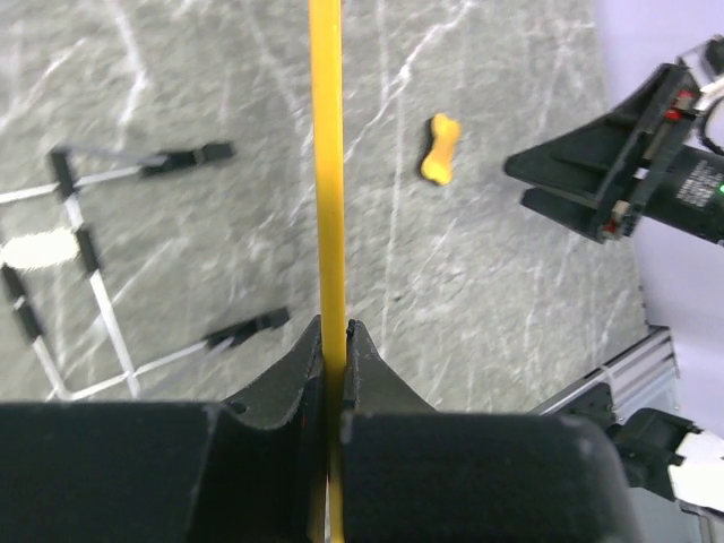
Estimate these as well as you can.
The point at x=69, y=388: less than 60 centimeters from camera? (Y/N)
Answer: Y
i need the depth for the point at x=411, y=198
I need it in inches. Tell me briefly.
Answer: From the viewpoint of this photo, the point at x=411, y=198 is 18.8 inches away.
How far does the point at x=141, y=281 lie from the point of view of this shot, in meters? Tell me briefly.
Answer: The camera sees the point at x=141, y=281 at a depth of 0.350 meters.
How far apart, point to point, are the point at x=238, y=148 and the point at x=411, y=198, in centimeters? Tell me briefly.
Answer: The Euclidean distance from the point at x=238, y=148 to the point at x=411, y=198 measures 18.8 centimeters.
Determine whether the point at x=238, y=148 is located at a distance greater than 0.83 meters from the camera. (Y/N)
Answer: N
